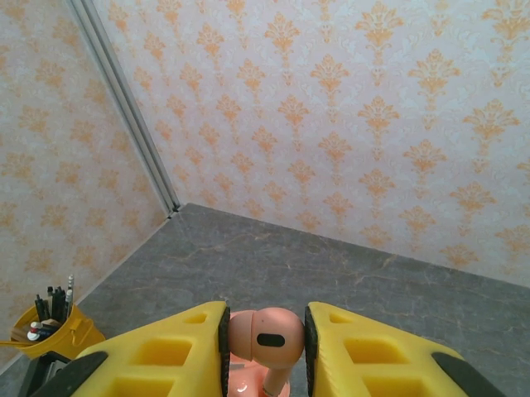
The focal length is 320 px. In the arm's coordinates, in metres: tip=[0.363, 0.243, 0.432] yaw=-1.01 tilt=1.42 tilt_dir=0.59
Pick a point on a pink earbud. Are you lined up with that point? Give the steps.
Pink earbud: at (266, 337)
Going straight down, the gripper lands at: (269, 317)
Error right in the image ≈ -0.001 m
Error up in the image ≈ -0.008 m
Image right, in the arm's axes = (cos(yaw), sin(yaw)) = (cos(-1.01), sin(-1.01)) = (0.532, -0.847)
Image up, in the arm's axes = (-sin(yaw), cos(yaw)) = (0.847, 0.532)
Move = error right · image right + error up · image up = -0.001 · (0.532, -0.847) + (-0.008) · (0.847, 0.532) = (-0.007, -0.003) m
Goal = tip + move = (0.363, 0.243) + (-0.007, -0.003) = (0.356, 0.240) m
Distance to move = √((-0.007)² + (-0.003)²) = 0.008 m
Lined up (within 0.02 m)? 0.008 < 0.02, so yes
